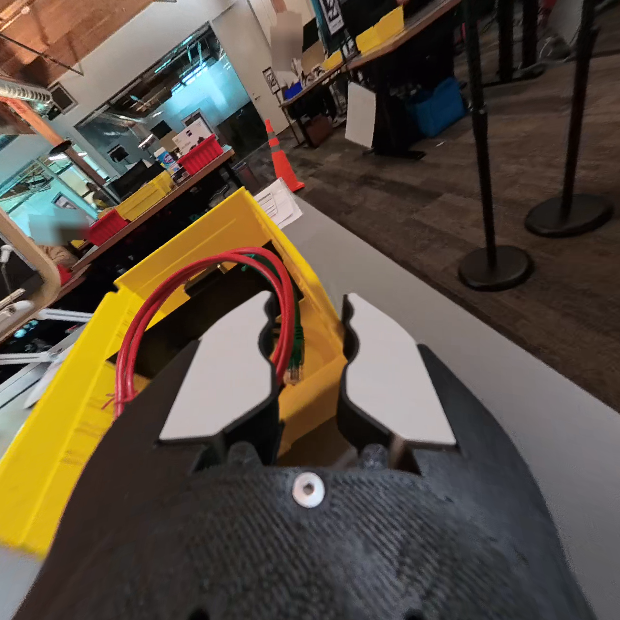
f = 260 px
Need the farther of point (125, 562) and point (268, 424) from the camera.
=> point (268, 424)
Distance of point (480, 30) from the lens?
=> 3.519 metres
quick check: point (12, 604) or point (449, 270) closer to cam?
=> point (12, 604)
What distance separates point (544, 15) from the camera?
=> 2.092 metres
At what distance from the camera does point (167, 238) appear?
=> 1.917 metres
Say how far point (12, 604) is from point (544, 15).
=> 3.858 metres
